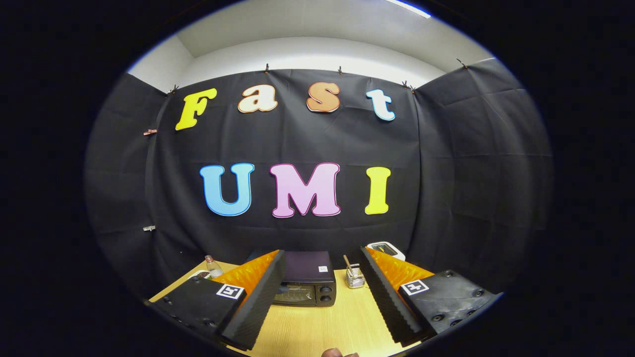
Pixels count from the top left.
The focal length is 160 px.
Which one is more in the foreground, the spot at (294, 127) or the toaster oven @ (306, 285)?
toaster oven @ (306, 285)

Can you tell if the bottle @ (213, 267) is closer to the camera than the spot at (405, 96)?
Yes.

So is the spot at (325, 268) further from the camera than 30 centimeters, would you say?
Yes.

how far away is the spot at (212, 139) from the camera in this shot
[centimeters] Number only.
76.1

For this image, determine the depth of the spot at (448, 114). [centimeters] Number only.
82.3

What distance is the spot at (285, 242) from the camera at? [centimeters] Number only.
81.2

